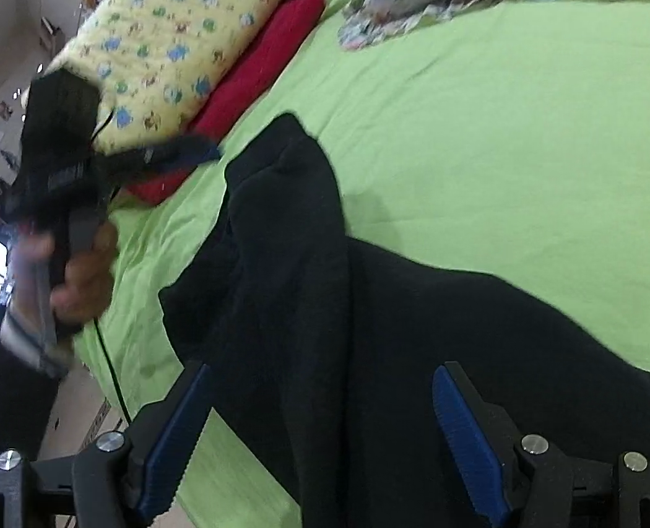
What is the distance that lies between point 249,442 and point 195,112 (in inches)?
20.65

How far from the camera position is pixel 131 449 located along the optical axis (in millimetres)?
71

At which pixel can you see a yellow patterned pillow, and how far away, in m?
(182, 31), 0.513 m

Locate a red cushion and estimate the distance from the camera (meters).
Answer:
(257, 75), 0.547 meters

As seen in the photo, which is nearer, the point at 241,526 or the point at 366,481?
the point at 366,481

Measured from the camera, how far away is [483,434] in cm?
7.7

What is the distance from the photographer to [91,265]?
0.219 meters

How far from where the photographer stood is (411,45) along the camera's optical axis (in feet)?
1.170

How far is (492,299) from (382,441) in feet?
0.258

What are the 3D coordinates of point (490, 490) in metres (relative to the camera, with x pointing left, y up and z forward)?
(-0.035, -0.048, 0.065)

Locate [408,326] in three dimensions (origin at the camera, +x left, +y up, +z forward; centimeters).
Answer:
(-3.9, -2.9, 17.3)

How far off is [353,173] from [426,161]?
0.067 meters

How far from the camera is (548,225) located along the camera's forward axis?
0.579 ft

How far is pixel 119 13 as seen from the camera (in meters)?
0.497

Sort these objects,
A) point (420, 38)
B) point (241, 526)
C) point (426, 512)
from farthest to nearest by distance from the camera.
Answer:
point (420, 38) > point (241, 526) > point (426, 512)

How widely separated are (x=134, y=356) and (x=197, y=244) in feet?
0.490

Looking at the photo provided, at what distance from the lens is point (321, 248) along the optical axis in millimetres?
213

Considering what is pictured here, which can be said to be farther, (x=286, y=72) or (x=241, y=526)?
(x=286, y=72)

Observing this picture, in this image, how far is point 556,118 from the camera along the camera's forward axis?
0.200m
